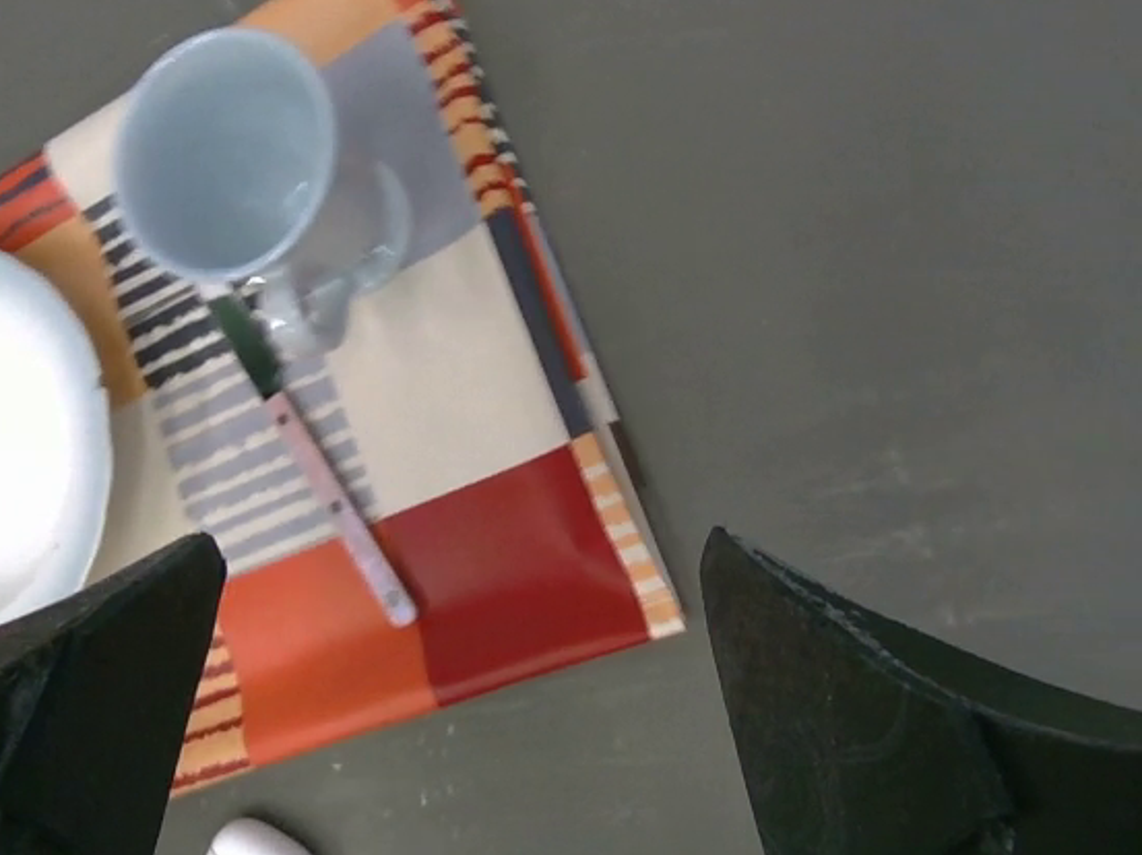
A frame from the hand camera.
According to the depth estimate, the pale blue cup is 0.31m from the camera.
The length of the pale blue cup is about 0.12m.
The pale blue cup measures 0.08m across.
